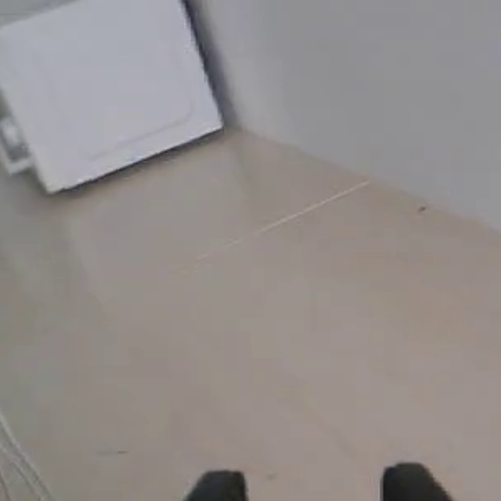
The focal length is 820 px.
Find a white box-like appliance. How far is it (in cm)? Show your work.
Position in the image: (97, 83)
Opposite edges: (13, 114), (198, 50)
Size in the image = sqrt((198 - 13)**2 + (114 - 50)**2) = 196 px
Actual size ~ 29.7 cm
Depth = focal length * actual size / size in the image = 820 * 29.7 / 196 = 124.3 cm
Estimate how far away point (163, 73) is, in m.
1.269
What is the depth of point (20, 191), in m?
1.318
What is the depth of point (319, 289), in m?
0.818
